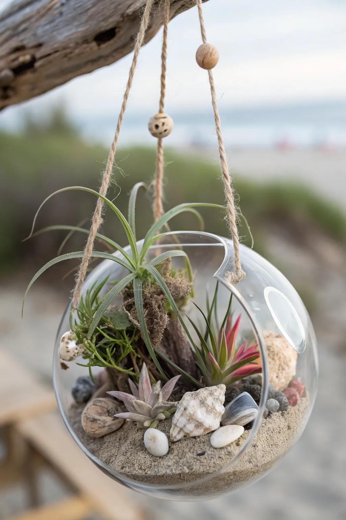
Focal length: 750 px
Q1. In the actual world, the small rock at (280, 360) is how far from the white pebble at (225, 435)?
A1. 3.9 inches

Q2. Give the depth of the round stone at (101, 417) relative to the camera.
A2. 22.3 inches

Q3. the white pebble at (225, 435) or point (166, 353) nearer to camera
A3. the white pebble at (225, 435)

